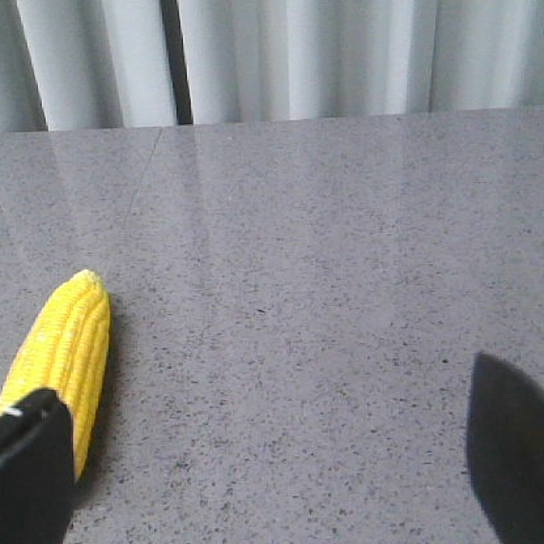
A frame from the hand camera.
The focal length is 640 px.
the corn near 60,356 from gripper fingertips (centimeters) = 26.0
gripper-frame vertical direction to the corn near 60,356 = down
